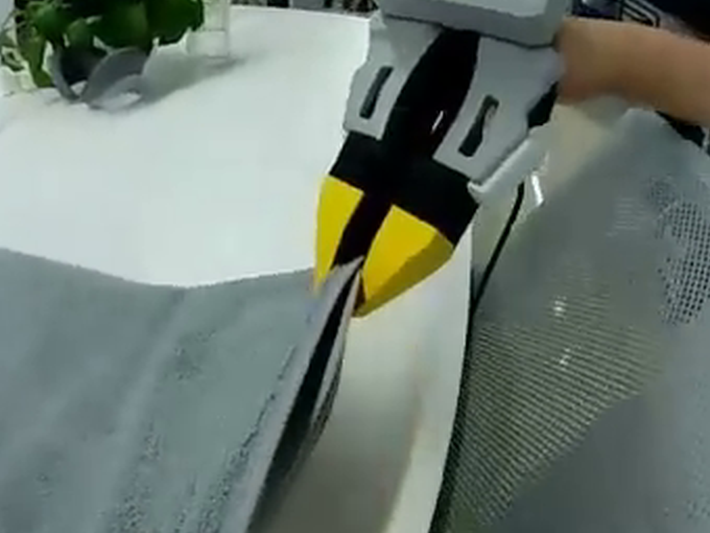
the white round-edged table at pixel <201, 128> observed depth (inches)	18.9
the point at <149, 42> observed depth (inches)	22.2
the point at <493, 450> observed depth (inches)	8.3
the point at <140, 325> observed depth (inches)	9.0
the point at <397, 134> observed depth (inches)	7.1
